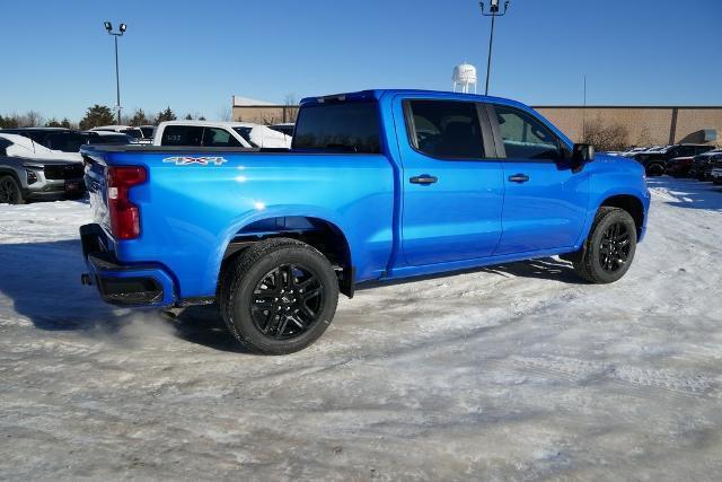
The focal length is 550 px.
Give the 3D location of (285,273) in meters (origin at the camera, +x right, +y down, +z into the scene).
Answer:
(-0.51, 0.22, 3.72)

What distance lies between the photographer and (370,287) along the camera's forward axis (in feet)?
18.1

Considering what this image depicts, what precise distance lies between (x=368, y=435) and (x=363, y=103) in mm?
2655

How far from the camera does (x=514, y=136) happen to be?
16.4ft

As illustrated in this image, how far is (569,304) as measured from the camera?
503 centimetres

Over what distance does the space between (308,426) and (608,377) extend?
194 cm

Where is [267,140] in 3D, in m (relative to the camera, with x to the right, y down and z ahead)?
(-2.04, -2.20, 12.12)

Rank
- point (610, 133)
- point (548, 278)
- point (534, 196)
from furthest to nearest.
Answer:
point (610, 133) > point (548, 278) > point (534, 196)

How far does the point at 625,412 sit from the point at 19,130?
14.5 m

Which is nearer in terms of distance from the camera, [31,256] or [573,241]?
[573,241]

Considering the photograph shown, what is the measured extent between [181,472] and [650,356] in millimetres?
3137

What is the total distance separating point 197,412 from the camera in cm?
295

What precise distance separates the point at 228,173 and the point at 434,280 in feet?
9.74

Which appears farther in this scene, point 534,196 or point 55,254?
point 55,254

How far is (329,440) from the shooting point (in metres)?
2.70

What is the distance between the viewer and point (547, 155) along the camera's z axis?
5148 millimetres

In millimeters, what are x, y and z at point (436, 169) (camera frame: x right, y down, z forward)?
(577, -546, 4246)

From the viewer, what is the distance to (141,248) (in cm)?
325

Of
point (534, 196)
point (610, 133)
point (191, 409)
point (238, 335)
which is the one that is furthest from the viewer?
point (610, 133)

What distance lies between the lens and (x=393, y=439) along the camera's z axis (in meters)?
2.71

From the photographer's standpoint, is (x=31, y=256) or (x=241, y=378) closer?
(x=241, y=378)

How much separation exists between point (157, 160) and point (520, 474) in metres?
2.52

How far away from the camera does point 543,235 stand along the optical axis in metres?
5.12
